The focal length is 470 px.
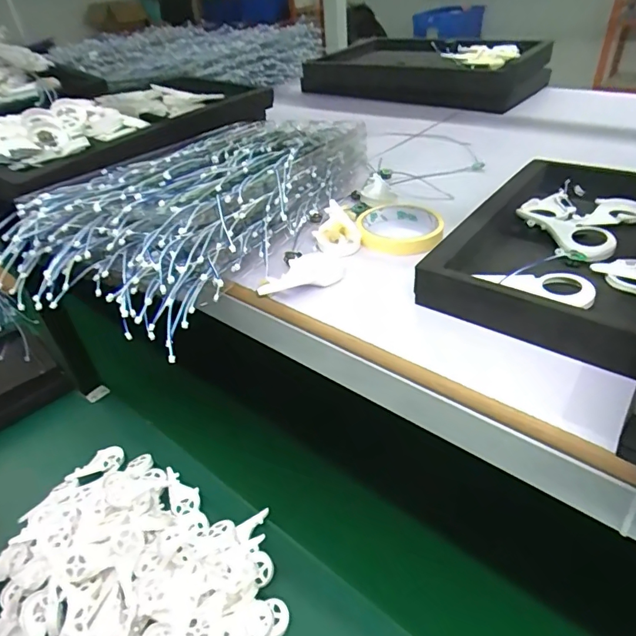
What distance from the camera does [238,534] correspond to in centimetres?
69.2

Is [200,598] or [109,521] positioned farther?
[109,521]

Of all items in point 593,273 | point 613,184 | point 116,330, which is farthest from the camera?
point 116,330

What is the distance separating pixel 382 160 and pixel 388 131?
9.4 centimetres

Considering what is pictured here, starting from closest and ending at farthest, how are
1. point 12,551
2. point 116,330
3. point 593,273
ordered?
point 593,273 < point 12,551 < point 116,330

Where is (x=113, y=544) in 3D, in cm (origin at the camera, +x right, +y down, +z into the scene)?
(-28.4, 31.5, 64.8)

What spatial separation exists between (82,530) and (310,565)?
0.35 m

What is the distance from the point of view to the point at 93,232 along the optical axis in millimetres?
428

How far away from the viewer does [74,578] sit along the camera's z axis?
0.64 metres

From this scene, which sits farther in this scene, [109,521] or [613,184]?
[109,521]

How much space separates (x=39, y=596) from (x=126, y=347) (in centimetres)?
44.5

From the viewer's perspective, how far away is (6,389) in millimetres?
925

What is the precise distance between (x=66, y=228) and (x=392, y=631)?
58.3 cm

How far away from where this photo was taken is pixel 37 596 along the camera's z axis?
644 millimetres

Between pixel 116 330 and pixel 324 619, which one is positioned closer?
pixel 324 619

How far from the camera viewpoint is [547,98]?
33.41 inches

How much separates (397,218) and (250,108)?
438 mm

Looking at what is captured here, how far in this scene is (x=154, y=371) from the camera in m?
1.00

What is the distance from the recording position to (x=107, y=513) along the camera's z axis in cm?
71.6

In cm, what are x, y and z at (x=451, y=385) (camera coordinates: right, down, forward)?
(9.1, 4.6, 31.8)

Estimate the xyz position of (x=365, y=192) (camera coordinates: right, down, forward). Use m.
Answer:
(0.057, -0.151, 0.563)

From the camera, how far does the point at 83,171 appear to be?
1.773 feet

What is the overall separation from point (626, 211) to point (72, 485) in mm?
878
